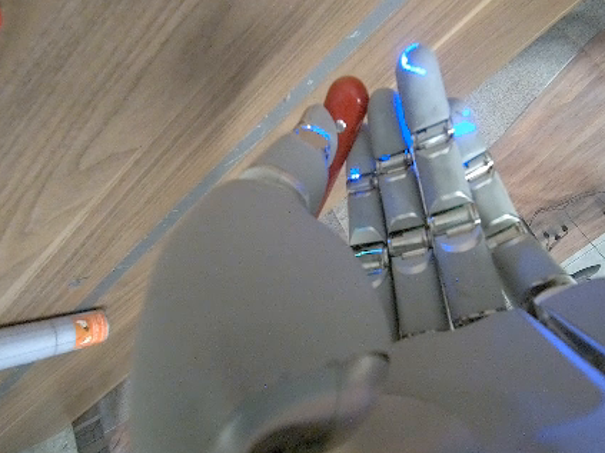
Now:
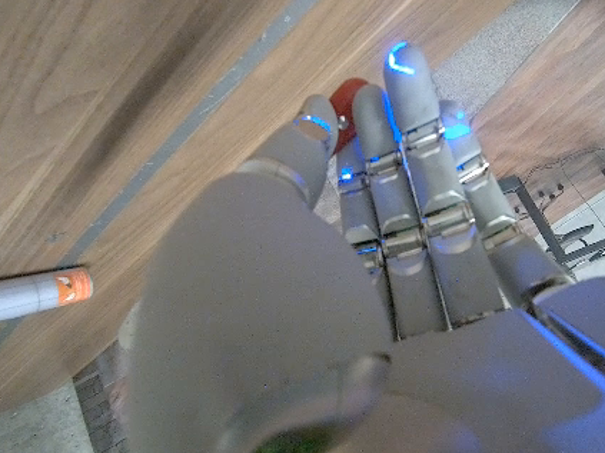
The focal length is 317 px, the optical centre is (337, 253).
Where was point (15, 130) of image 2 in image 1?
[59, 185]
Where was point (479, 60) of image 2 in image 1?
[480, 112]
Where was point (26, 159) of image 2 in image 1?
[64, 210]
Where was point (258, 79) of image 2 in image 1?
[279, 133]
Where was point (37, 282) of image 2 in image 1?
[56, 325]
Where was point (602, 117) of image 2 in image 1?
[600, 163]
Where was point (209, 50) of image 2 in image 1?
[239, 111]
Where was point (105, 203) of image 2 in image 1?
[129, 248]
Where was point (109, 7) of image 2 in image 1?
[157, 79]
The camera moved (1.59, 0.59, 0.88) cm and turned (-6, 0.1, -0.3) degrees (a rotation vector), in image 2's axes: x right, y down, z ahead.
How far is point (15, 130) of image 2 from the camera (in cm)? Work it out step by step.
In image 1: (59, 185)
Lens distortion: small, but non-square pixels can throw off triangulation
Estimated depth: about 21.0 cm
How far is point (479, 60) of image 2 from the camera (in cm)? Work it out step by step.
In image 1: (480, 112)
Lens distortion: small, but non-square pixels can throw off triangulation
Estimated depth: about 46.7 cm
